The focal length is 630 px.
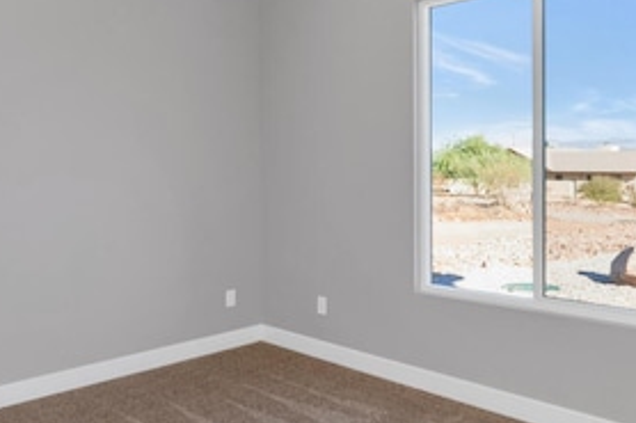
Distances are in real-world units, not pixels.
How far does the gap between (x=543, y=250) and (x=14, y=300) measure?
113 inches

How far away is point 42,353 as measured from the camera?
3.84 metres

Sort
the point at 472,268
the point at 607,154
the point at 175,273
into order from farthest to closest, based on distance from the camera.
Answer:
the point at 175,273 > the point at 472,268 > the point at 607,154

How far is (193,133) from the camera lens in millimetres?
4367

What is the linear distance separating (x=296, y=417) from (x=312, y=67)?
2.22 metres

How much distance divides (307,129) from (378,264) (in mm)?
1078

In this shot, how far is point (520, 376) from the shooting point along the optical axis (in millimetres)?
3121

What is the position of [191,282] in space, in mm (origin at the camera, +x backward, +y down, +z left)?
(-4385, 461, 808)

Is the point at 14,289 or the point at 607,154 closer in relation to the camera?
the point at 607,154

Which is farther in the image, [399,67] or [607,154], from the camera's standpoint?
[399,67]

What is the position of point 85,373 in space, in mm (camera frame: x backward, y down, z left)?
(-3980, 943, 1324)

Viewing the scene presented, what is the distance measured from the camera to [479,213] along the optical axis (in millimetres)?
3479

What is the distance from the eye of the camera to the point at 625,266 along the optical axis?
2807 millimetres

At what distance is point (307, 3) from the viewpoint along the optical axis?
13.8 feet

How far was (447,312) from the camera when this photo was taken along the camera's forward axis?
3.46m

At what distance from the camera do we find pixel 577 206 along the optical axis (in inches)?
117

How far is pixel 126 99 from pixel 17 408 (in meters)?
1.84

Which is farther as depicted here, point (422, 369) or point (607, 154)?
point (422, 369)

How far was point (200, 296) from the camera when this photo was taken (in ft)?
14.5

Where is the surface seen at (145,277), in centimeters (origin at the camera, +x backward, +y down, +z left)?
(-420, 41, 105)

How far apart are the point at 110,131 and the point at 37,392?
1539 millimetres

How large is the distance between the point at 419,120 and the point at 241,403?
1.87 m

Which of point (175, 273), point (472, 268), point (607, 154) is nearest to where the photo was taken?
point (607, 154)
